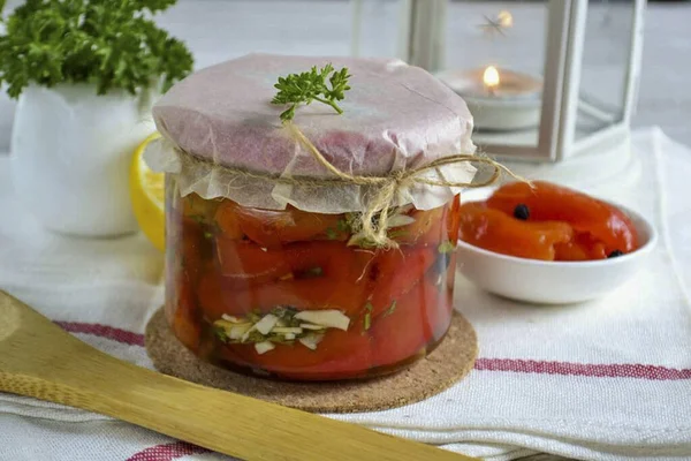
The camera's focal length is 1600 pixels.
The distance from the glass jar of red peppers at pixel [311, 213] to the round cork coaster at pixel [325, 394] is 6 cm.
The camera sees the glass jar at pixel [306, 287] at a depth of 49 cm.
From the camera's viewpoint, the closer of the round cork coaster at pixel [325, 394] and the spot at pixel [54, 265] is the round cork coaster at pixel [325, 394].
